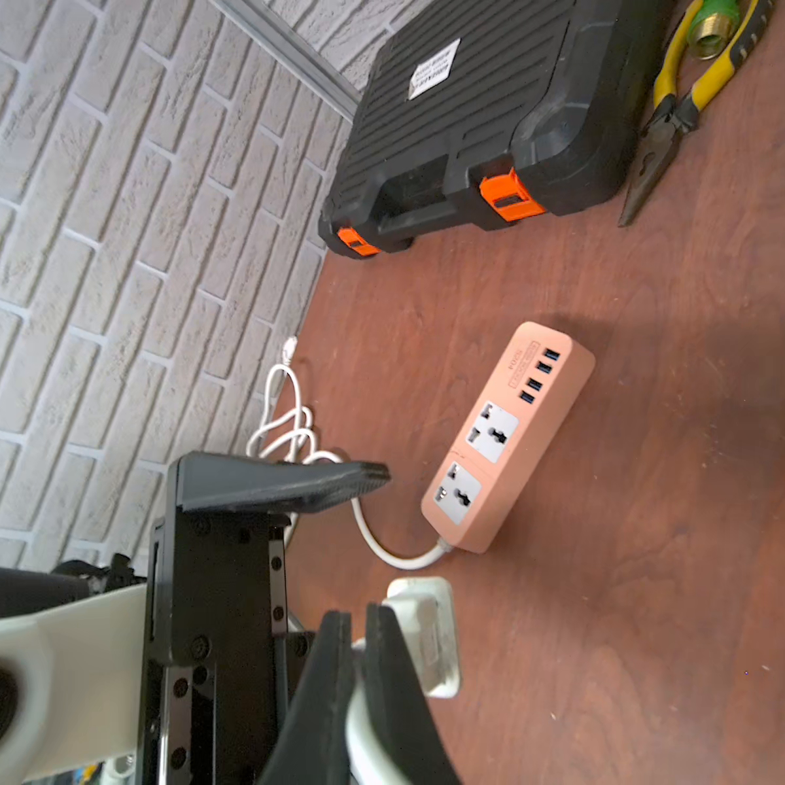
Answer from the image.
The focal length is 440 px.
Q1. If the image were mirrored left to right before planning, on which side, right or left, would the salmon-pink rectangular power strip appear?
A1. Left.

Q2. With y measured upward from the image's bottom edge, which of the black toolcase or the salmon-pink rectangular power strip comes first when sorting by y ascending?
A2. The salmon-pink rectangular power strip.

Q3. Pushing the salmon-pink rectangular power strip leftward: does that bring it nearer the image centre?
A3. Yes.

